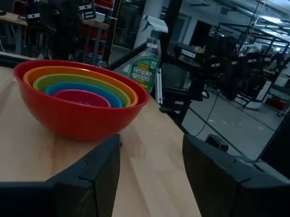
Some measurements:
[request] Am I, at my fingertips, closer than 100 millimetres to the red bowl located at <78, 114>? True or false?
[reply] False.
